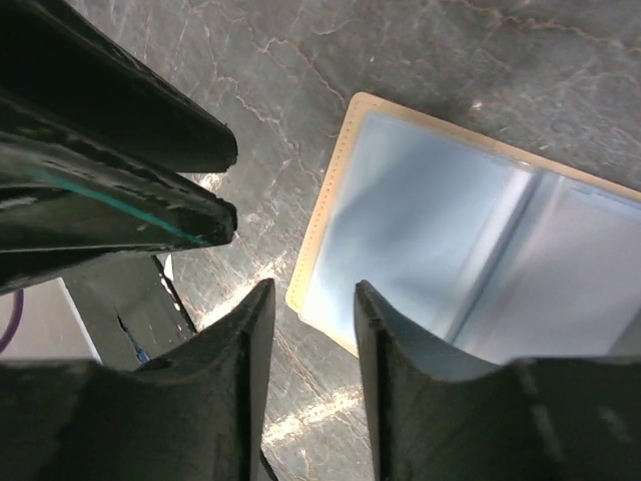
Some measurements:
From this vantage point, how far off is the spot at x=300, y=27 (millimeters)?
The camera is 170 mm from the spot at x=300, y=27.
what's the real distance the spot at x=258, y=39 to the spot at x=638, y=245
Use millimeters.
That's roughly 170 mm.
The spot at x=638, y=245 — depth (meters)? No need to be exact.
Roughly 0.11 m.
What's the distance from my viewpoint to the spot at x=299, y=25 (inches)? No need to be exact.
Depth: 7 in.
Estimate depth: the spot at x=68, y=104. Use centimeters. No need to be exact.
Roughly 9 cm.
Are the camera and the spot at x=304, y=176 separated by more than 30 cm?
Nope
